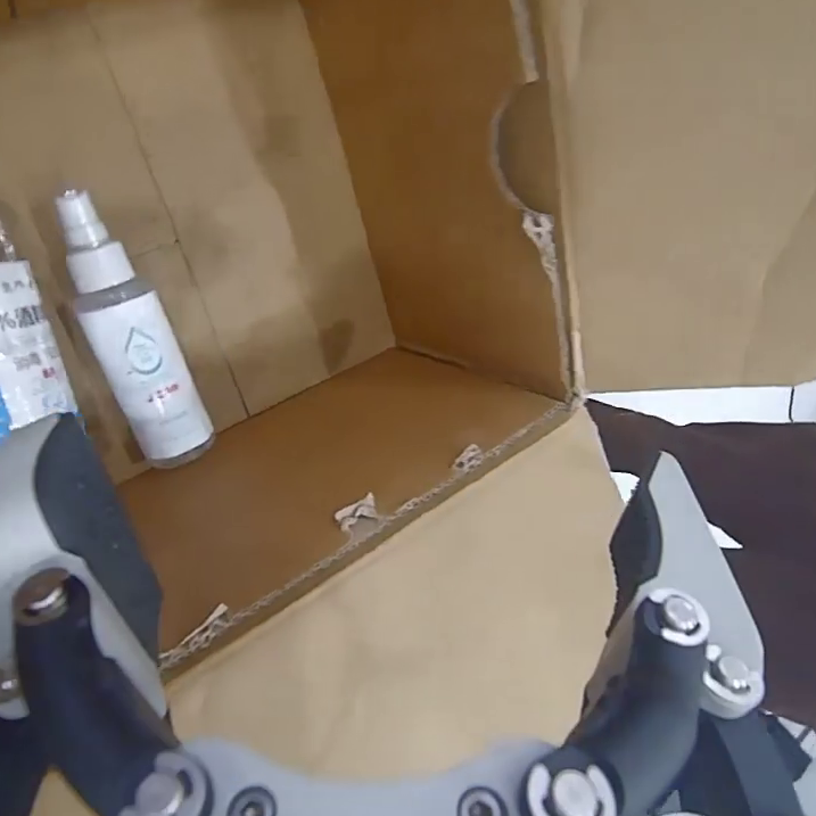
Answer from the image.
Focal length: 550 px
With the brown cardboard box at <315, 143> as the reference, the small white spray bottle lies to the left in the picture.
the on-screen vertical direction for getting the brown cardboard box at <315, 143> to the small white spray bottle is down
